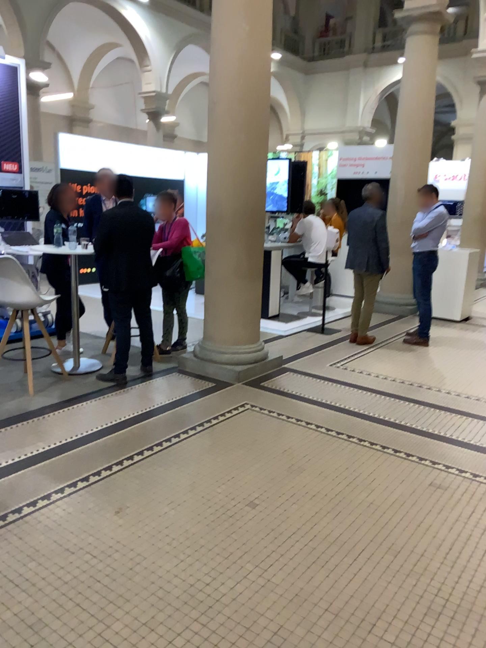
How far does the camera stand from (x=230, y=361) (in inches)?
187

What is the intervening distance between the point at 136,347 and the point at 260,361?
1.13m

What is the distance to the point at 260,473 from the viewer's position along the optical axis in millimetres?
3074

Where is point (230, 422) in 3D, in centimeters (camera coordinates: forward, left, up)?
(377, 10, -71)

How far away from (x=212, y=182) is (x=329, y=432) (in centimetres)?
231

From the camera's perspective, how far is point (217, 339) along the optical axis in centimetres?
483

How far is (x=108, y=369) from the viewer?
4.71m

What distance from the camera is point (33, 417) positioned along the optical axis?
12.3 feet

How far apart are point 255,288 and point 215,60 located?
1918 millimetres

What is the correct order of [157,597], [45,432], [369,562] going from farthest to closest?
[45,432] → [369,562] → [157,597]

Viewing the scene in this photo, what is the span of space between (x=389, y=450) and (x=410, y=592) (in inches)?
51.9

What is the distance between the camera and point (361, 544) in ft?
8.08

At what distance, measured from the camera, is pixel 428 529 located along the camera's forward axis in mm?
2596

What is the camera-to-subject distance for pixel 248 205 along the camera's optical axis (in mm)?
4570

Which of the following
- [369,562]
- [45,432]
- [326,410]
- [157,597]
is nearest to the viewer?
[157,597]

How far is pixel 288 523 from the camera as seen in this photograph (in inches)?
102

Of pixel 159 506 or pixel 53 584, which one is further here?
pixel 159 506

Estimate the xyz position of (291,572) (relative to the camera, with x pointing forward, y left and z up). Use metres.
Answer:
(2.26, -0.20, -1.05)

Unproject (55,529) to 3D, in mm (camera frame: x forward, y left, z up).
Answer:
(2490, 876, -962)

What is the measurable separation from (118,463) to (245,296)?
82.3 inches

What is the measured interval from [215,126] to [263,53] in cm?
69

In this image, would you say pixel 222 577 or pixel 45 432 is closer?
pixel 222 577

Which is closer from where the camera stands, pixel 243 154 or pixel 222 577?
pixel 222 577
